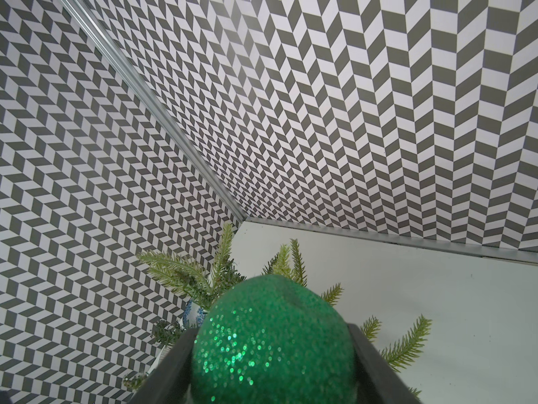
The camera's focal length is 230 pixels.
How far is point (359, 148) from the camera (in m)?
0.40
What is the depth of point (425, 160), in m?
0.36
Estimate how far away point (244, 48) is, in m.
0.39
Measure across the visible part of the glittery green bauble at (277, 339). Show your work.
Real size ≈ 5.1 cm
Edge pixels: (196, 339), (350, 339)
Apparent size = 350 − 196 = 154 px
